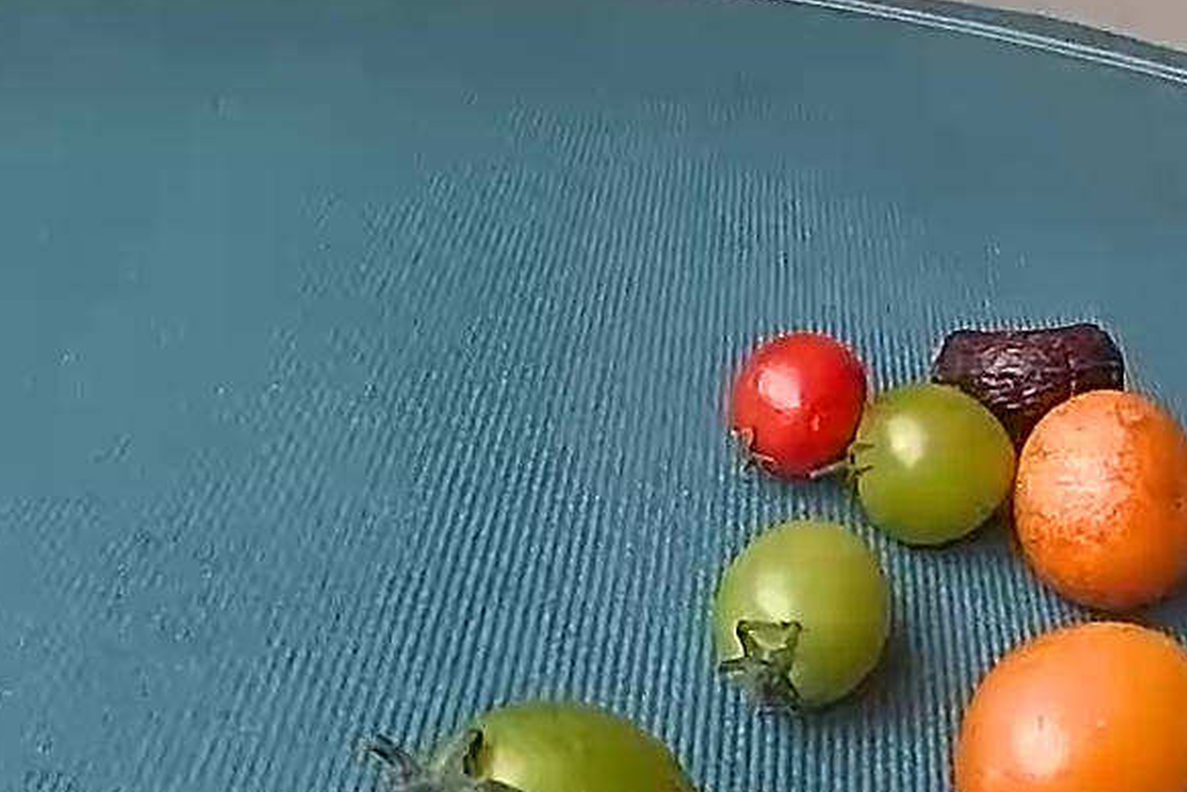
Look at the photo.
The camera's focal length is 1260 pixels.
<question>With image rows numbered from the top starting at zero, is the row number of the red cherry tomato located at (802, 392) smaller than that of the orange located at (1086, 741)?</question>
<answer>Yes.</answer>
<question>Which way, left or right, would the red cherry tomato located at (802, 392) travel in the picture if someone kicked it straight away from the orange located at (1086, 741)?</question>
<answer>Left.</answer>
